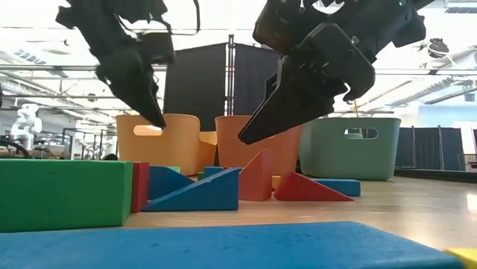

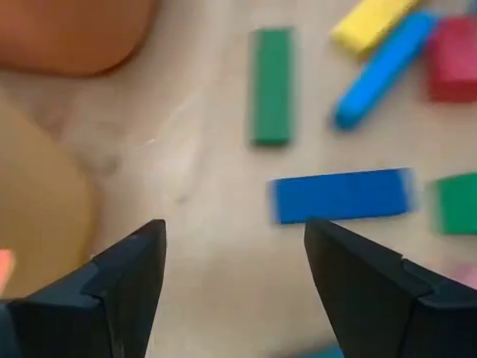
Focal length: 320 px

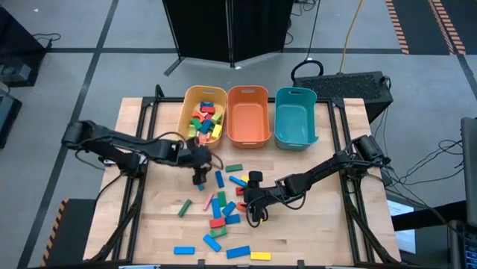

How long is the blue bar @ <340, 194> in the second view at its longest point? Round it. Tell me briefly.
3 inches.
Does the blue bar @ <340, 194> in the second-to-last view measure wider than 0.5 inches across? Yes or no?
yes
